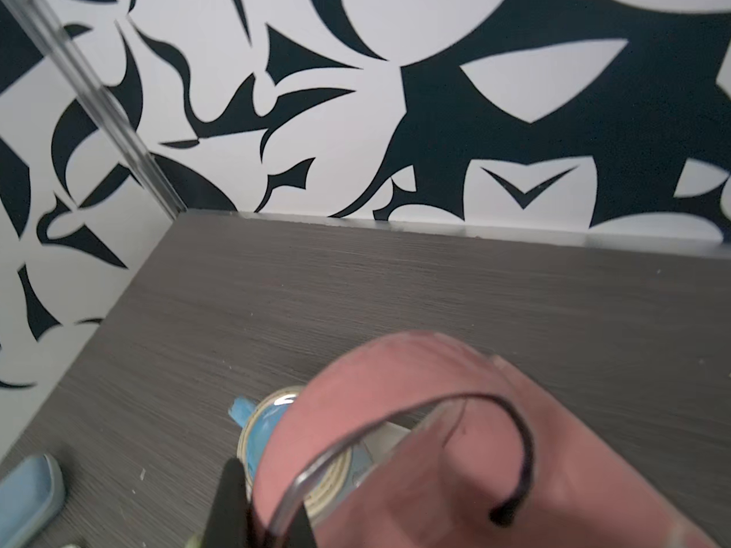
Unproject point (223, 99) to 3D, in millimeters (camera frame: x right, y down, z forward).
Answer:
(-194, -222, 503)

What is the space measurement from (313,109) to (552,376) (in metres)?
0.36

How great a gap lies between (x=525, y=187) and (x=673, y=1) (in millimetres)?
169

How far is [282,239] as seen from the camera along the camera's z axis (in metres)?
0.56

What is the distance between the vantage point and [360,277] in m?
0.49

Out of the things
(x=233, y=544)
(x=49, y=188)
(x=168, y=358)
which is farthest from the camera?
(x=49, y=188)

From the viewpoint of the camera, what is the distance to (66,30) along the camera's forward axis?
0.49 metres

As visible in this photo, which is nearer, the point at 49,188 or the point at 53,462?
the point at 53,462

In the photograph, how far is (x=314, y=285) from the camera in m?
0.49

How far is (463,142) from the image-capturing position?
1.473 ft

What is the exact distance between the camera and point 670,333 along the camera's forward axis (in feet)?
1.24

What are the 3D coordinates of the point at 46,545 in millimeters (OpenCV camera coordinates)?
(-346, 280, 353)

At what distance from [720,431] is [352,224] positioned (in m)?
0.39

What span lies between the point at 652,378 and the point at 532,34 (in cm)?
27.6

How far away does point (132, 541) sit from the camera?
34.3 cm

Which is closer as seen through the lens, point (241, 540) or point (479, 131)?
point (241, 540)

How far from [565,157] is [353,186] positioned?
238 mm

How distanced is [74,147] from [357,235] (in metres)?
0.47

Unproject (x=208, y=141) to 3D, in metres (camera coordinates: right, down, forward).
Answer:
(-0.246, -0.193, 0.571)

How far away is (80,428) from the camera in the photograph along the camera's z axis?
436 mm

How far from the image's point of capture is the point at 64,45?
1.635ft

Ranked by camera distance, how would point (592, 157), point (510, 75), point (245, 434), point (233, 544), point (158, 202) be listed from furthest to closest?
point (158, 202), point (592, 157), point (510, 75), point (245, 434), point (233, 544)

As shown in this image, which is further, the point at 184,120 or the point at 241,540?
the point at 184,120
